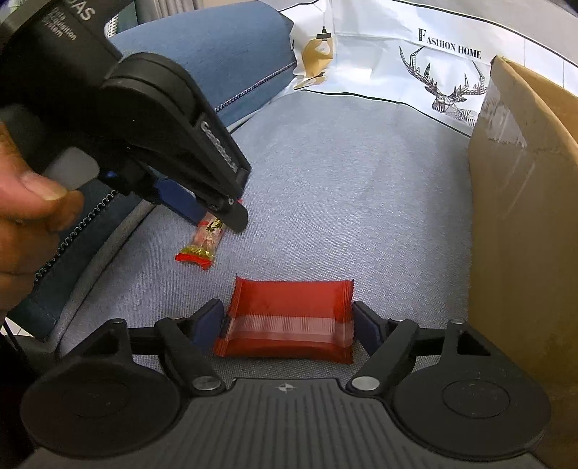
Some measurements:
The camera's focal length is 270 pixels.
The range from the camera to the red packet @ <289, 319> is 13.5 cm.
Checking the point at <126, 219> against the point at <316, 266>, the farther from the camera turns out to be the point at <126, 219>.
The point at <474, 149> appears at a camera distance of 22.9 cm.
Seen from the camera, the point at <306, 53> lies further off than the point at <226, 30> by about 14.4 cm.
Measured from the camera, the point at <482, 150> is 20.1 cm away.
